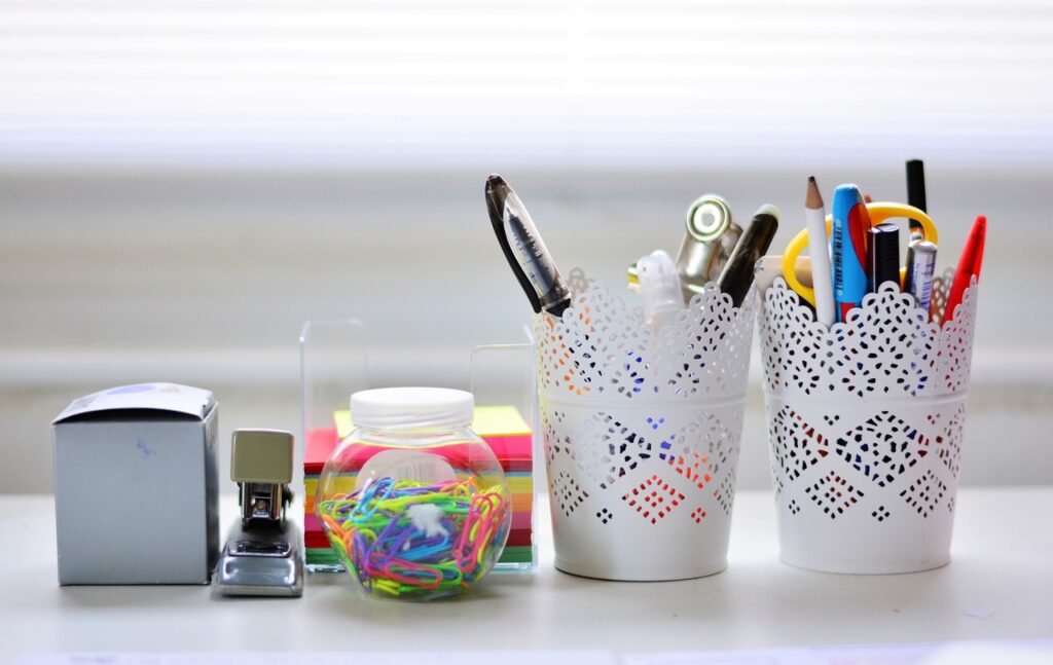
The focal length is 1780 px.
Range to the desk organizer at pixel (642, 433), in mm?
About 748 mm.
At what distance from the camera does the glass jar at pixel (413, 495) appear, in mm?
About 717 mm.
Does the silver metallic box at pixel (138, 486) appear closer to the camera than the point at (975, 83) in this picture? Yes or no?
Yes.
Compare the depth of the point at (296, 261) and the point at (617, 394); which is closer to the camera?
The point at (617, 394).
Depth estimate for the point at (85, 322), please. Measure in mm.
About 973 mm.
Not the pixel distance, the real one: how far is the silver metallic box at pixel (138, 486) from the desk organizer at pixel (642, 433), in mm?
About 211 mm.
